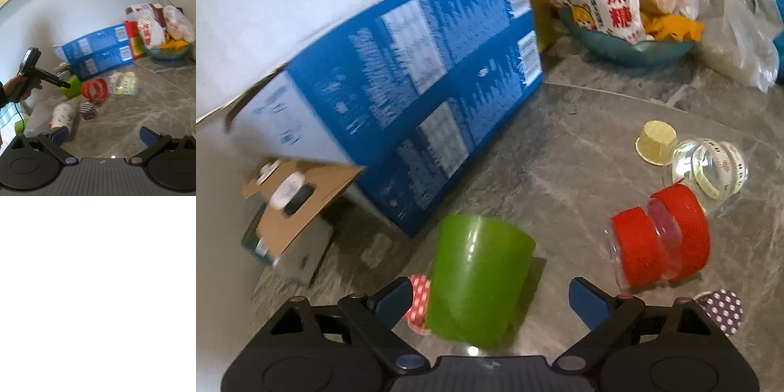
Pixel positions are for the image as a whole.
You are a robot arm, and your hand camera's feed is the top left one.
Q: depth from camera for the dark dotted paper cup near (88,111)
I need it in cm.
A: 29.8 centimetres.
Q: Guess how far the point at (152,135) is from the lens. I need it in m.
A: 0.093 metres.
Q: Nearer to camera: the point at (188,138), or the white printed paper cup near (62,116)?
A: The point at (188,138).
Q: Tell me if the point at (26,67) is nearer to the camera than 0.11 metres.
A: Nope.
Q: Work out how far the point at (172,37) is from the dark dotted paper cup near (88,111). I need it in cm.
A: 49.1 centimetres.
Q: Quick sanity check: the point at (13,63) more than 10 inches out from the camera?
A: Yep.
